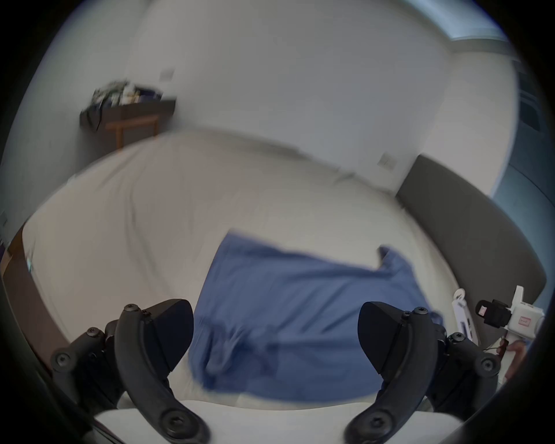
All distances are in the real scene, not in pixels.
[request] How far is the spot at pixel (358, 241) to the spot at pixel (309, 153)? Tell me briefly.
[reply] About 99.2 cm, straight-line.
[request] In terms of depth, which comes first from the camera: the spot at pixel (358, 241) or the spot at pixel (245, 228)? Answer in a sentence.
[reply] The spot at pixel (245, 228) is closer to the camera.
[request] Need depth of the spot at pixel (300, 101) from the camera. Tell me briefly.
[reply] About 103.4 cm.
